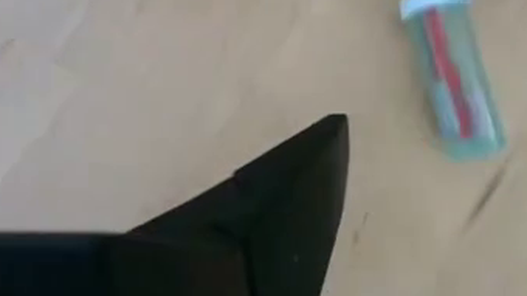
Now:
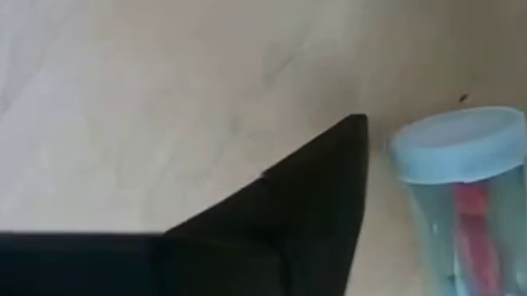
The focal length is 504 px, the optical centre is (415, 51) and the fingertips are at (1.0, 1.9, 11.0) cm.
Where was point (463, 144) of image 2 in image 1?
out of view
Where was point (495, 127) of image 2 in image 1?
out of view
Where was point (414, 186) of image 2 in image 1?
[408, 23]
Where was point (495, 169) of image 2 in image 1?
[452, 0]
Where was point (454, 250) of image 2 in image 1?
[433, 62]
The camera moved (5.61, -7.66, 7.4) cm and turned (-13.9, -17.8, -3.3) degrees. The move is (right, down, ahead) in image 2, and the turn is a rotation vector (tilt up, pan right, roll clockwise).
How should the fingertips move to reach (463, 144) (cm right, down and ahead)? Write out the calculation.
Same point in image 1: out of view, so can't triangulate
Estimated depth ≈ 9.8 cm
Right of the camera = (x - centre x) * depth / focal length = (463 - 415) * 9.8 / 504 = 0.9 cm
Down from the camera = (y - centre y) * depth / focal length = (144 - 51) * 9.8 / 504 = 1.8 cm
Offset = (right, down, depth) - fingertips = (0.9, 1.8, 9.8) - (1.0, 1.9, 11.0) = (-0.1, -0.1, -1.2) cm
Would the fingertips close on that exact spot? yes
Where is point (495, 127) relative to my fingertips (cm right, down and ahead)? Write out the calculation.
Same point in image 1: out of view, so can't triangulate
Estimated depth ≈ 10.1 cm
Right of the camera = (x - centre x) * depth / focal length = (495 - 415) * 10.1 / 504 = 1.6 cm
Down from the camera = (y - centre y) * depth / focal length = (127 - 51) * 10.1 / 504 = 1.5 cm
Offset = (right, down, depth) - fingertips = (1.6, 1.5, 10.1) - (1.0, 1.9, 11.0) = (0.6, -0.4, -0.9) cm
Would the fingertips close on that exact spot? yes
